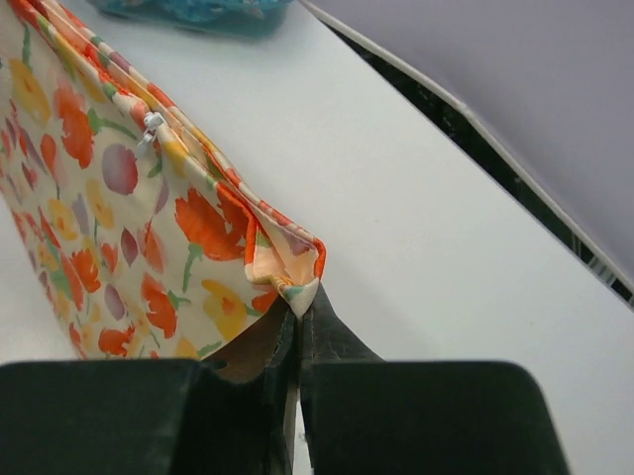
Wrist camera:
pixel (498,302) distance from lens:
52 centimetres
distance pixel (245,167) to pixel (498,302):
38 centimetres
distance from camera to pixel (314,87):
60 centimetres
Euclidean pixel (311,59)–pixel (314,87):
6 centimetres
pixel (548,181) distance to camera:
57 centimetres
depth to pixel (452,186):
57 centimetres
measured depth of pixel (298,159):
54 centimetres
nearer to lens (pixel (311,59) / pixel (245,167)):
pixel (245,167)
